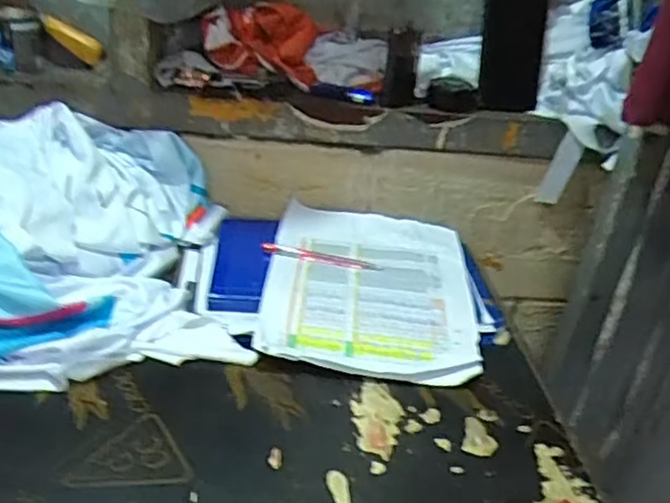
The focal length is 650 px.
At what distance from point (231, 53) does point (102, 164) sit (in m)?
0.200

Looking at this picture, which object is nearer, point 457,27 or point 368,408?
point 368,408

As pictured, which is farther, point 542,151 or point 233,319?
point 542,151

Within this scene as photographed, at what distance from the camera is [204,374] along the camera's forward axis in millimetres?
591

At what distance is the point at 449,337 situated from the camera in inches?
25.24

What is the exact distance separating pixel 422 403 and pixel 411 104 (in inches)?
14.54

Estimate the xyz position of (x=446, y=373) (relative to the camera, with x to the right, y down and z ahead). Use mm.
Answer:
(104, 114, 608)

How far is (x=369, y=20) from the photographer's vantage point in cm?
84.4

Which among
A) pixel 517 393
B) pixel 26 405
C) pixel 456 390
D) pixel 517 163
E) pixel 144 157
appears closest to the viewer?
pixel 26 405

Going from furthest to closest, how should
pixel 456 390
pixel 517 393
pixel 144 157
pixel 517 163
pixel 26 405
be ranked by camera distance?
pixel 517 393
pixel 517 163
pixel 144 157
pixel 456 390
pixel 26 405

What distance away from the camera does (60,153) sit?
2.244ft

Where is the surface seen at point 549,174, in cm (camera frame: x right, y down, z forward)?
(27.2, -9.7, 83.6)

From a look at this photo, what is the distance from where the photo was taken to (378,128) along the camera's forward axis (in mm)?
775

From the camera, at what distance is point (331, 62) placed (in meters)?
0.784

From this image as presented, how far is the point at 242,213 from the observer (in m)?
0.827

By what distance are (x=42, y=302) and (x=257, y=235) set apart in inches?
10.98

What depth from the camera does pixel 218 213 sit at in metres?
0.780

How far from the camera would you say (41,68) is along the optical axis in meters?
0.732

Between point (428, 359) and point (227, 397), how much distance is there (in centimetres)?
19.2

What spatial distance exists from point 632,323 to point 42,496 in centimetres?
70.9

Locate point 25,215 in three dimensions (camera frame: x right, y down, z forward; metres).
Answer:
(-0.298, -0.034, 0.619)

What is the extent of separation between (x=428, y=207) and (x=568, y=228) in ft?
0.654

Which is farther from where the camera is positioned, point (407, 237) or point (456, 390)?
point (407, 237)
